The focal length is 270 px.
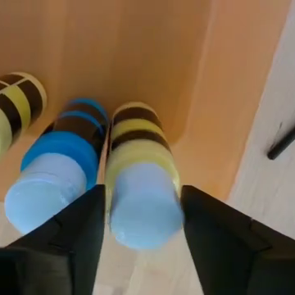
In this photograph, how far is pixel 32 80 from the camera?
0.158 meters

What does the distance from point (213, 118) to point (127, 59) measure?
0.071 meters

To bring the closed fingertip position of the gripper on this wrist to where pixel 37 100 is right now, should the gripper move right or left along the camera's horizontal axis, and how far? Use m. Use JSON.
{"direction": "left", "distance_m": 0.063}

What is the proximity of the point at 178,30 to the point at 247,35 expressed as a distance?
43mm

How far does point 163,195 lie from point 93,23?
0.389ft

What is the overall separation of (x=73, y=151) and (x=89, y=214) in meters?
0.037

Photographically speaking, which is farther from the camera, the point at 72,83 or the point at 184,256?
the point at 184,256

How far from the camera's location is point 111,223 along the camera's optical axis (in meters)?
0.092

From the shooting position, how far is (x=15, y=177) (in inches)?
7.70

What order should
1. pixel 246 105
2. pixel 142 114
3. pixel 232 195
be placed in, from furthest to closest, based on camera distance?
1. pixel 232 195
2. pixel 246 105
3. pixel 142 114

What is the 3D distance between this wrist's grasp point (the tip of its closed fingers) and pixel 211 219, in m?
0.036

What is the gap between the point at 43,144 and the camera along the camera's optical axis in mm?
105

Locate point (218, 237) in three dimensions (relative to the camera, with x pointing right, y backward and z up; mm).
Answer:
(19, -76, -25)

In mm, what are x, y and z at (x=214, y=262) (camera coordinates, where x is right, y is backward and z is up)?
(19, -79, -33)

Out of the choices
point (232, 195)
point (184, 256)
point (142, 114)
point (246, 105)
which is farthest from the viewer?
point (184, 256)

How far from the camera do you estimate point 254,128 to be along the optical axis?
0.638 feet

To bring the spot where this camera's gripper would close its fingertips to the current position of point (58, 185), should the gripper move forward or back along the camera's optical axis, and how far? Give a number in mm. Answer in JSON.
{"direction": "back", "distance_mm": 23}

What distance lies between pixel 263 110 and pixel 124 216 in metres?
0.140

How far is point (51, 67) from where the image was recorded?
165 mm

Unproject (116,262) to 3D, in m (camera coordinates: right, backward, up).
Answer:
(-0.029, -0.240, -0.106)

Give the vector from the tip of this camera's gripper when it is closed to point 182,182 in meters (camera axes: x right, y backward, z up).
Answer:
(0.028, -0.099, -0.007)

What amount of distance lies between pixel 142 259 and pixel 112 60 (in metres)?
0.175

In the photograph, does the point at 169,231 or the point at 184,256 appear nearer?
the point at 169,231

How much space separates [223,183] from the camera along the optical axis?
21.2cm

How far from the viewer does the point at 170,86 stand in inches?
6.98

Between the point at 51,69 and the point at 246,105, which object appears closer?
the point at 51,69

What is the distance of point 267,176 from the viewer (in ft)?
0.695
